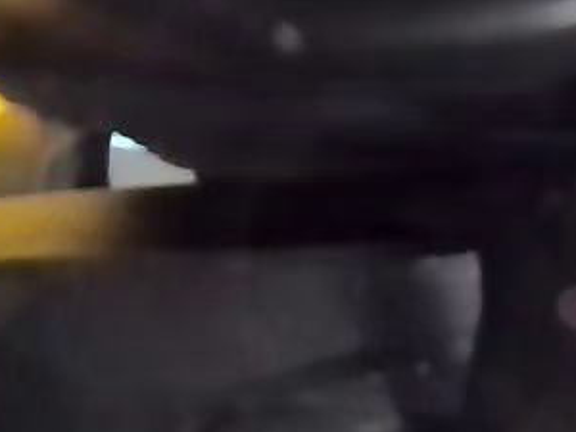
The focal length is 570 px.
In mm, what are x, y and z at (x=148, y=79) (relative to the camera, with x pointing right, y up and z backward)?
(-12, 12, -54)

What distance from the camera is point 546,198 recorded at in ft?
0.154

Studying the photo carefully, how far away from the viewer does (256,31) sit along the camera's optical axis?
4.8cm

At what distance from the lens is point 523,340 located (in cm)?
4.8

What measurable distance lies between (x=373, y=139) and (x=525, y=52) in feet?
0.050

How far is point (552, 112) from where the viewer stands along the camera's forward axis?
4.8 centimetres

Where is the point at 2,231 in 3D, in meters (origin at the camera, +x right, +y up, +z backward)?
(-0.033, -0.002, -0.073)

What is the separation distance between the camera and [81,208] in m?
0.075

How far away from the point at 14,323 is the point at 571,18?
6.4 centimetres

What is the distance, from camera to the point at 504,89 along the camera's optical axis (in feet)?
0.152

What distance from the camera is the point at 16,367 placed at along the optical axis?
0.226 ft

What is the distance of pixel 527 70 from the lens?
0.148ft

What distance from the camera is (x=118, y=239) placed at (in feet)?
0.219

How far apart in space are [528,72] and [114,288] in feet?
0.155

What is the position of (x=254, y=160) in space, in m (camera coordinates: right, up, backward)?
(-0.003, 0.005, -0.060)
